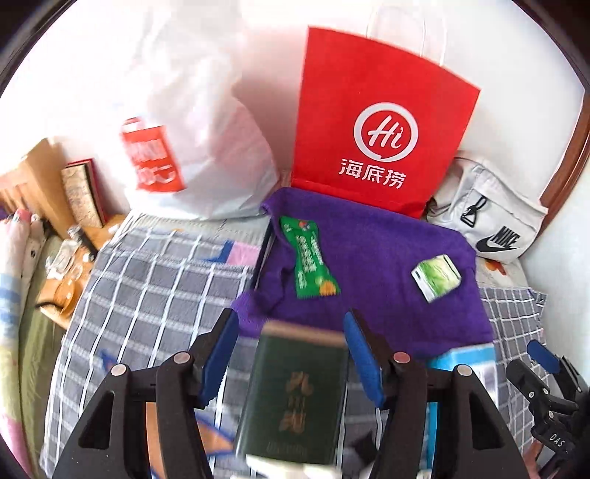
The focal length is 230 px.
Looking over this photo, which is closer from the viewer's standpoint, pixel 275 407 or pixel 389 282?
pixel 275 407

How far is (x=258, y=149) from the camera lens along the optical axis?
0.872 feet

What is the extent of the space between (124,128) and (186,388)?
26.0 centimetres

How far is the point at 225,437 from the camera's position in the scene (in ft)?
0.540

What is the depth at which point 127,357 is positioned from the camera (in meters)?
0.190

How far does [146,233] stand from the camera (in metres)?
0.290

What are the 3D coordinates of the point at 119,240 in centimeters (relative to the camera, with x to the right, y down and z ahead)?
(-26.4, -2.5, 27.4)

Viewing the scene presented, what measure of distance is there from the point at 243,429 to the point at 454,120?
0.395 m

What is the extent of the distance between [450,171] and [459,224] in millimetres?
95

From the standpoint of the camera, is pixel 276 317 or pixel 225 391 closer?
pixel 225 391

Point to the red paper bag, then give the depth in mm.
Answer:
(376,122), 226 mm

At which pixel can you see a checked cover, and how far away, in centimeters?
(148, 295), 24.2 centimeters

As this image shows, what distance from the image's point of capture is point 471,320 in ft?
0.811

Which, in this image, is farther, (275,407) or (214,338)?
(275,407)

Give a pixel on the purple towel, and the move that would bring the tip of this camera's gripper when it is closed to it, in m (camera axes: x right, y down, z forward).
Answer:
(369,258), offset (0.110, -0.032, 0.177)

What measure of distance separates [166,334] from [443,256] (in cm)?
39.8

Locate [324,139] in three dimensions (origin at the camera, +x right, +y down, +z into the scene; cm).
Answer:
(4.2, -15.1, 26.1)

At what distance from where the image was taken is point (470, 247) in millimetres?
305

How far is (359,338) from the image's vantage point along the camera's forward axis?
9.3 cm

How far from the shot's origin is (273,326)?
0.607 feet
